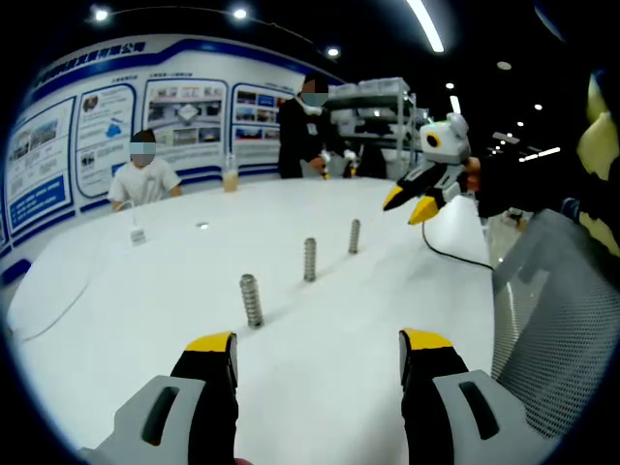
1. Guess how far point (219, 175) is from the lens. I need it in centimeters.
About 204.5 cm from the camera.
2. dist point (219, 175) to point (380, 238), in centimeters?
The distance is about 213.7 cm.
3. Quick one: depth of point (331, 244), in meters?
Around 0.379 m.
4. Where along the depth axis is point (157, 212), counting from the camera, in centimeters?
Estimated at 57.8 cm.
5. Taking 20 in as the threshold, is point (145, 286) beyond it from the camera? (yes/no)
No.
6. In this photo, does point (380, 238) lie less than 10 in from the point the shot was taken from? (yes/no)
No.
